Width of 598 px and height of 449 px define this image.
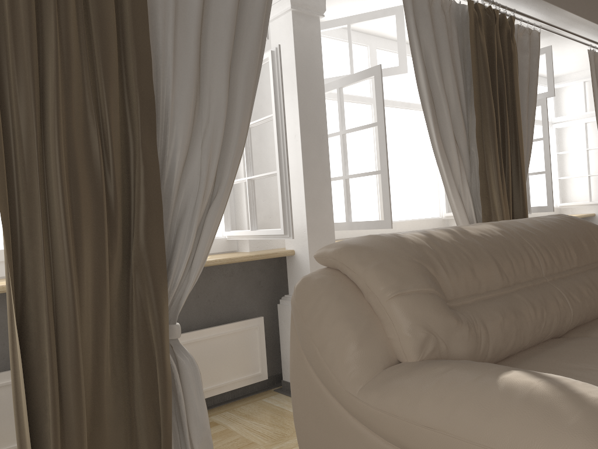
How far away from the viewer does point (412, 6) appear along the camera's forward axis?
9.22ft

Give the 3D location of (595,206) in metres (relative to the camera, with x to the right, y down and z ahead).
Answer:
(3.11, -0.19, 5.43)

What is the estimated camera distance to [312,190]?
281cm

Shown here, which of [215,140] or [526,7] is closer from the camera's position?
[215,140]

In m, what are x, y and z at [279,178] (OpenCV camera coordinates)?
(-0.09, -0.22, 2.44)

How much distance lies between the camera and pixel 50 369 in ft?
5.02

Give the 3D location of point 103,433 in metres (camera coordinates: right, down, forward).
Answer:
(-0.63, 0.68, 1.68)

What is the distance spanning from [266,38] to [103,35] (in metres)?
0.74

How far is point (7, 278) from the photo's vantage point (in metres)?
1.54

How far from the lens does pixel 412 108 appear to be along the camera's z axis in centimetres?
413

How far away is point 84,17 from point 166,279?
2.97ft

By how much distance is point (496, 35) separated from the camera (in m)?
3.28

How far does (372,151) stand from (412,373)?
2666mm

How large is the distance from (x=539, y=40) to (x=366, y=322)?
3.11 m

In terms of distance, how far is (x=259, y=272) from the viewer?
3014 millimetres

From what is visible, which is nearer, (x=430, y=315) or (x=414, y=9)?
(x=430, y=315)

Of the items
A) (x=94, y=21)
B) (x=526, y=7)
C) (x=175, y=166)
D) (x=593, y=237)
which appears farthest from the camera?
(x=526, y=7)

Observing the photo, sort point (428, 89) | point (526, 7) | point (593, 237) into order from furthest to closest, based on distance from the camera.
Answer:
point (526, 7) → point (428, 89) → point (593, 237)

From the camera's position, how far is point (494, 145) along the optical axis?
3.07 meters

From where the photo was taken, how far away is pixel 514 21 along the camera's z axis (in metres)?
3.41

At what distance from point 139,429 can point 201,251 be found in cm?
66

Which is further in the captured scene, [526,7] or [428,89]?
[526,7]

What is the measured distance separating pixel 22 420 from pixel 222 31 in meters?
1.53
